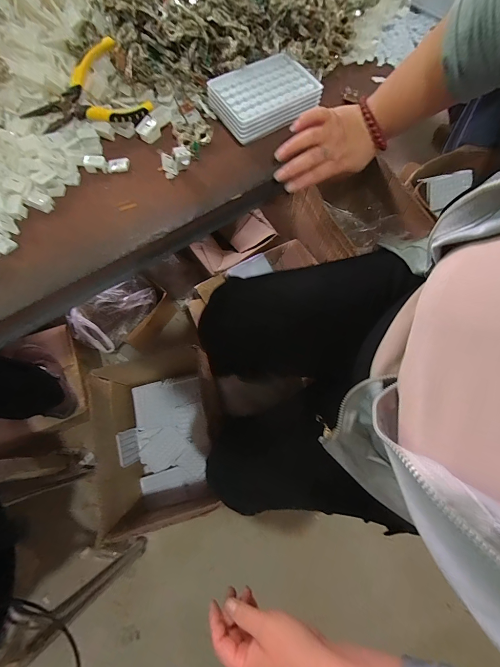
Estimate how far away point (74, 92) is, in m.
0.384
